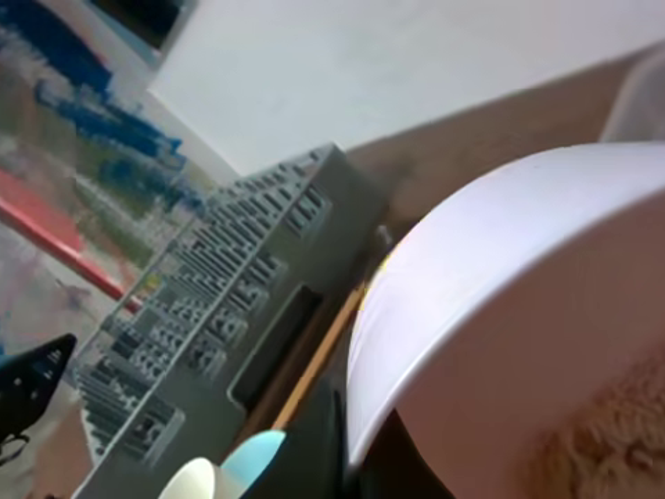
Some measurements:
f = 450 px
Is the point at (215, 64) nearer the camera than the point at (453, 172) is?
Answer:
No
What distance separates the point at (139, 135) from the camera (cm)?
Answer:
Approx. 111.2 cm
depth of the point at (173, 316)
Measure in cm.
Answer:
Approx. 83.9 cm
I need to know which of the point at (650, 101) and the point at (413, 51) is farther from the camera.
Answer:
The point at (413, 51)
